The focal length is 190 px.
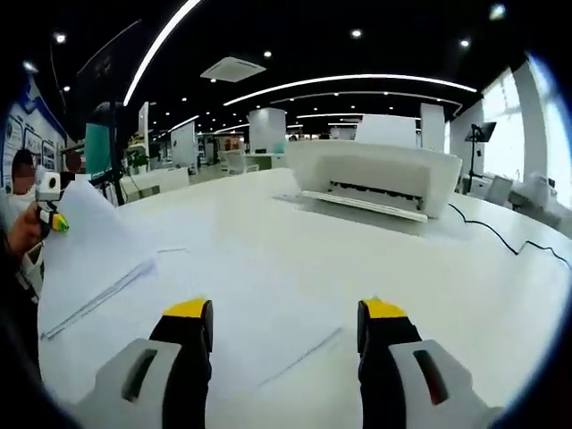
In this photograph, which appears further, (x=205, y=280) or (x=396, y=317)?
(x=205, y=280)

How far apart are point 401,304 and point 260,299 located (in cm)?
13.3

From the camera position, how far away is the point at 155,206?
466mm

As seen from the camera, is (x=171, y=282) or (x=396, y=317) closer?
(x=396, y=317)

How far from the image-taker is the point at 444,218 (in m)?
0.325

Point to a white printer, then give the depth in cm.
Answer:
(380,174), 37.4 cm

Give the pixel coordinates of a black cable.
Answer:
(500,237)

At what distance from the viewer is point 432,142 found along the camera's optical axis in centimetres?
371.2

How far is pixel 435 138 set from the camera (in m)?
3.601

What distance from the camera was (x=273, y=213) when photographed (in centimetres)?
38.5

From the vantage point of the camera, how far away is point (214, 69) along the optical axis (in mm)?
2349

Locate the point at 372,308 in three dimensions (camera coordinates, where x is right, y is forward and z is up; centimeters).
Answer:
(4.8, 8.8, -5.1)

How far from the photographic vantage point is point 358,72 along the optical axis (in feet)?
9.191

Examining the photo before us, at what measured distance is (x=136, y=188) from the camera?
152.2cm

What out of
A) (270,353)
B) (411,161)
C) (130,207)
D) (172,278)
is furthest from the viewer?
(130,207)

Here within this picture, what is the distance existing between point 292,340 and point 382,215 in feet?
1.050

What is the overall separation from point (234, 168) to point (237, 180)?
291.8 cm

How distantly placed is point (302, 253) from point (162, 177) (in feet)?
6.773

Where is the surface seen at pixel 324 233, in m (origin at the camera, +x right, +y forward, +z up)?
(0.061, 0.286, -0.026)
